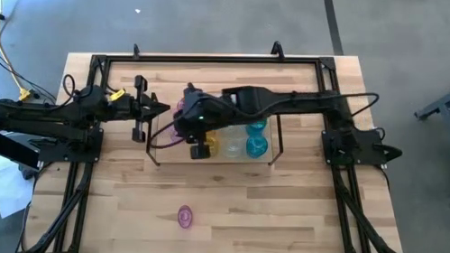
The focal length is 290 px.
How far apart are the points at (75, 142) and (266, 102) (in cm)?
63.0
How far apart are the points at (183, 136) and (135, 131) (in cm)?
16.2
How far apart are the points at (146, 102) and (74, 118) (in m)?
0.201
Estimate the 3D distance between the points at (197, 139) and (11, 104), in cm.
48.0
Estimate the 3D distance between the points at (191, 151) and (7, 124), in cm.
51.0
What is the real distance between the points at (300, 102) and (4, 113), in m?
0.710
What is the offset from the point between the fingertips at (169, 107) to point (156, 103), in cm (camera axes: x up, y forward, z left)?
1.0, -0.3, 3.4
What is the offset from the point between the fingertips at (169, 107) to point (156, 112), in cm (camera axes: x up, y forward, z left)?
-1.5, -0.8, 3.3
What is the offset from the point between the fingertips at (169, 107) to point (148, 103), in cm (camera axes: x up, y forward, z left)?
1.0, -0.6, 5.5
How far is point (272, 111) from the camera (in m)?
0.603
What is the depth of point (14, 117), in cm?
73.3
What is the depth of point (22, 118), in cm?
74.4
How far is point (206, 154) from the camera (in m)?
0.713
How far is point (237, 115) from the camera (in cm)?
64.7
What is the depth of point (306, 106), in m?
0.624
